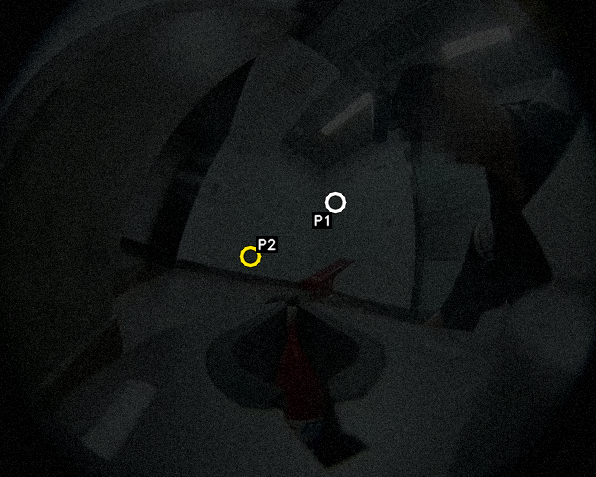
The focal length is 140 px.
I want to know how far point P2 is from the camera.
about 2.44 m
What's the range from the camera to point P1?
about 2.94 m
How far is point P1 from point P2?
about 2.06 m
